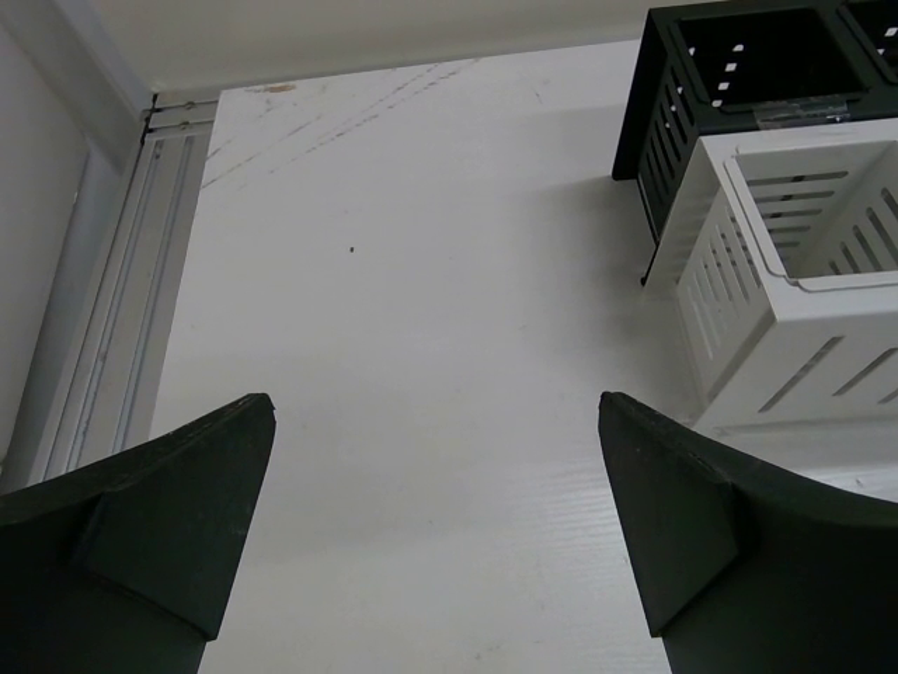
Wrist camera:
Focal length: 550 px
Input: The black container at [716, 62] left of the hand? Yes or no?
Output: no
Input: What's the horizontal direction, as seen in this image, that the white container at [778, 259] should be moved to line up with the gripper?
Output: left
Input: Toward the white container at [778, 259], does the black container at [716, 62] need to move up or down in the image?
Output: down
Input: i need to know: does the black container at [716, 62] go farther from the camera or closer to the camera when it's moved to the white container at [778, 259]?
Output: closer
